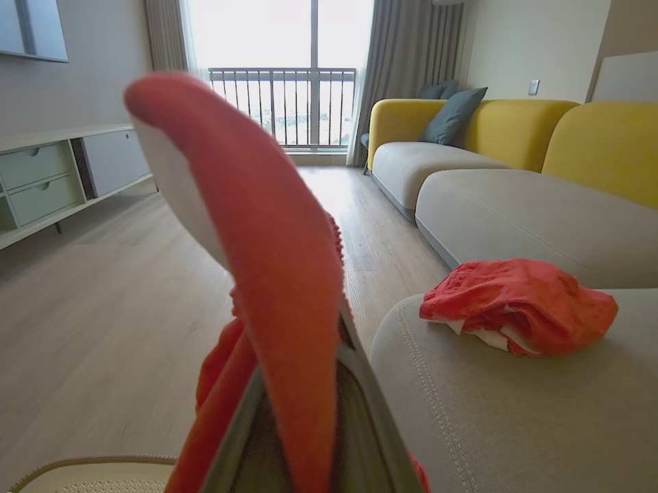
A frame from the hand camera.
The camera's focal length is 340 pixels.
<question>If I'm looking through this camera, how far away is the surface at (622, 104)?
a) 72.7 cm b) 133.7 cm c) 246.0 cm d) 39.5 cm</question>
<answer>b</answer>
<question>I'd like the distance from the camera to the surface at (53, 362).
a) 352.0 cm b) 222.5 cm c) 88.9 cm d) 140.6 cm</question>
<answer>c</answer>
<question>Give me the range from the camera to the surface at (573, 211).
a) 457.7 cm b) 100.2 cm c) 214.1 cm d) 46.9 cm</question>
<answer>b</answer>
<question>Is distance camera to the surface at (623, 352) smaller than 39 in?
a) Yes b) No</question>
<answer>a</answer>
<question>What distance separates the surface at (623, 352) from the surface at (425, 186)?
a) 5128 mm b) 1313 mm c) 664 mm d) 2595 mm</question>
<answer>b</answer>
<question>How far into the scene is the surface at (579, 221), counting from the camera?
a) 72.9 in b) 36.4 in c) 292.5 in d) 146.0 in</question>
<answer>b</answer>
